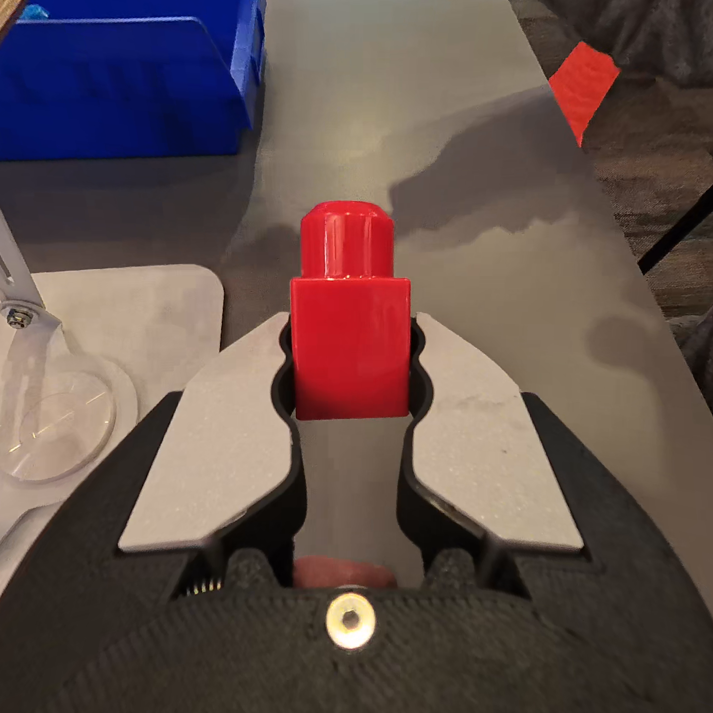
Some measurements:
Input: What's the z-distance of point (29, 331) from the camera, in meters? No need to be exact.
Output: About 0.25 meters.
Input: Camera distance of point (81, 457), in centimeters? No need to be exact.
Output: Point (81, 457) sits about 21 centimeters away.
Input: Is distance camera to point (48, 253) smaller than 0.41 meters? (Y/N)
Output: Y
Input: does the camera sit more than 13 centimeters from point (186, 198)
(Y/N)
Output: Y
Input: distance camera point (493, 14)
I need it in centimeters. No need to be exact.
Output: 44 centimeters from the camera.
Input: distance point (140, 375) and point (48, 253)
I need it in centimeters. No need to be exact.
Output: Looks like 13 centimeters.
